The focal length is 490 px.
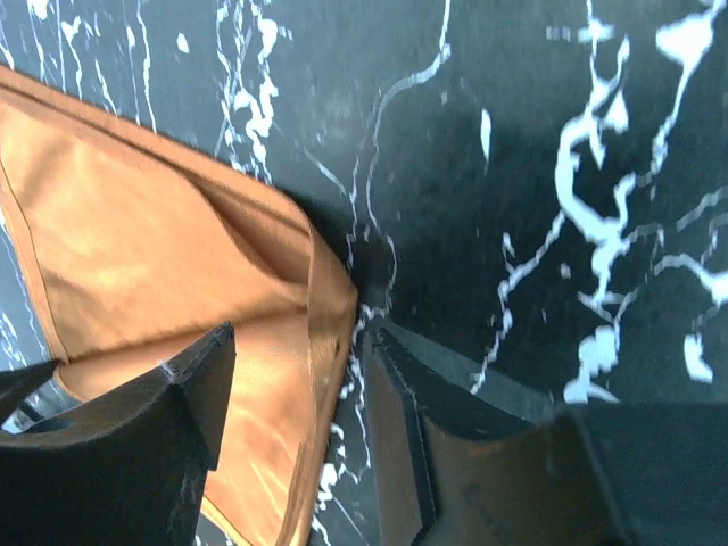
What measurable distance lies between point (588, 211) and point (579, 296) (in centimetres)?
2.2

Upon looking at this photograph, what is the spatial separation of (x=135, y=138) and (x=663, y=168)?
17.3cm

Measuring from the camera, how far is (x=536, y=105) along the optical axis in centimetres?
11.0

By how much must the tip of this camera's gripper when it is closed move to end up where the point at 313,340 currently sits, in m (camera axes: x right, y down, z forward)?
(0.004, 0.004, 0.019)

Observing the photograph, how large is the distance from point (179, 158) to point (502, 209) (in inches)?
4.62

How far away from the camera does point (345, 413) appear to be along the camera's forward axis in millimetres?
196

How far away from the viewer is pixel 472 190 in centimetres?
12.6

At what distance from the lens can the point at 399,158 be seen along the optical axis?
13.2cm

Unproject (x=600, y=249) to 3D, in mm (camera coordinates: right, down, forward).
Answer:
(53, -5, 116)

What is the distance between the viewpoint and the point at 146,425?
7.3 cm

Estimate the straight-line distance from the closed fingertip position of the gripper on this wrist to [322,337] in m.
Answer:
0.020

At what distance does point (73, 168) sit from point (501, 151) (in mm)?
197

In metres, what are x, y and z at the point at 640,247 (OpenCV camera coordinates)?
(0.060, -0.006, 0.112)

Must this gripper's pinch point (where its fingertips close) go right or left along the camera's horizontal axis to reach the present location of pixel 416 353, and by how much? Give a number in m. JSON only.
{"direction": "right", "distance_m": 0.038}

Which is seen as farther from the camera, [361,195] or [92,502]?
[361,195]

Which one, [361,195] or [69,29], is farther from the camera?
[69,29]

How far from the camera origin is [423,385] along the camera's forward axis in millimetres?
95

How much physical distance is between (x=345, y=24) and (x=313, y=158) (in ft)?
0.126

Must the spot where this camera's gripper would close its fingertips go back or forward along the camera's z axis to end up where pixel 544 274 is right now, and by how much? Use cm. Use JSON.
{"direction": "back", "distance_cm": 2.1}

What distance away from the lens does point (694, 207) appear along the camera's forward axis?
0.103 metres

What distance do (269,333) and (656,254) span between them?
0.129m

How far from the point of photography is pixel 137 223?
213mm

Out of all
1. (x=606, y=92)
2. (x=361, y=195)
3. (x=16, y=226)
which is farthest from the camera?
(x=16, y=226)

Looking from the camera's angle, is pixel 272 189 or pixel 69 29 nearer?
pixel 272 189

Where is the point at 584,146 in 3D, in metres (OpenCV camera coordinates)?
(0.046, -0.027, 0.108)

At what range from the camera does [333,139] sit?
14.1 centimetres

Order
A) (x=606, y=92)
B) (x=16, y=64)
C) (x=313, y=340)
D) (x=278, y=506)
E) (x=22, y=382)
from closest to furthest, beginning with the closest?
1. (x=606, y=92)
2. (x=313, y=340)
3. (x=16, y=64)
4. (x=278, y=506)
5. (x=22, y=382)
